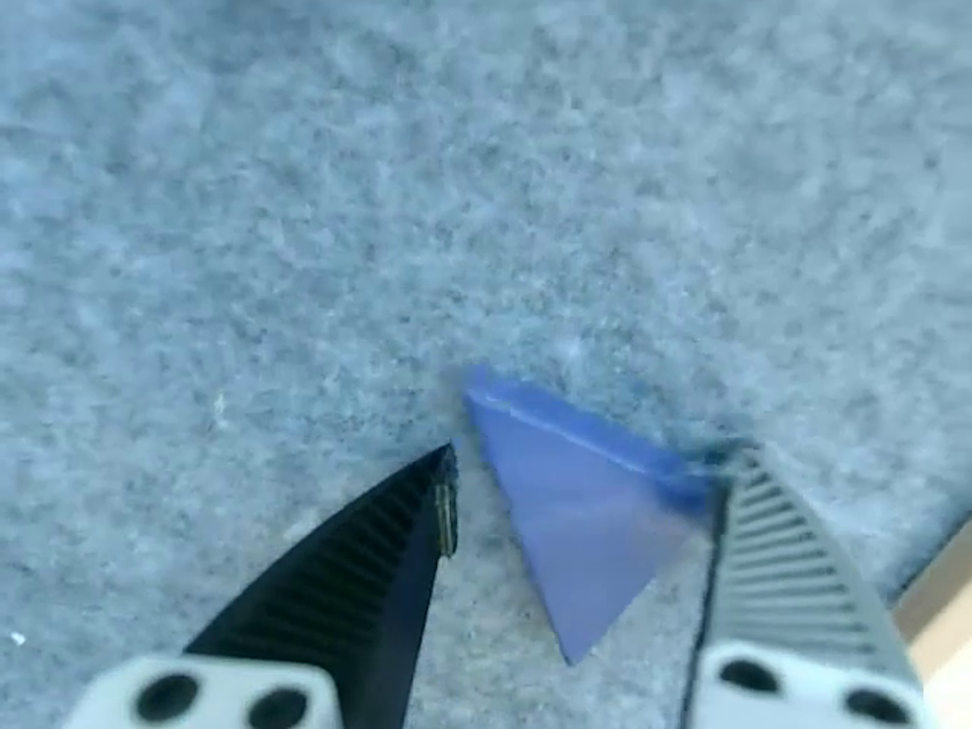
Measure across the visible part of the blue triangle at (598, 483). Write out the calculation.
Actual size ≈ 3.0 cm
Opposite edges: (511, 519), (678, 451)
Size in pixels = √((678 - 511)² + (519 - 451)²) = 180 px
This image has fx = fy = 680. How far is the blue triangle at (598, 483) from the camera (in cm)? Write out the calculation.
Distance = focal length · actual size / size in pixels = 680 · 3.0 / 180 = 11.3 cm
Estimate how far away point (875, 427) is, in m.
0.111
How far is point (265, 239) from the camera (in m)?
0.099
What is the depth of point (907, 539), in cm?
12.2
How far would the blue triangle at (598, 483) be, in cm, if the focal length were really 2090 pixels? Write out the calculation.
Distance = focal length · actual size / size in pixels = 2090 · 3.0 / 180 = 34.8 cm
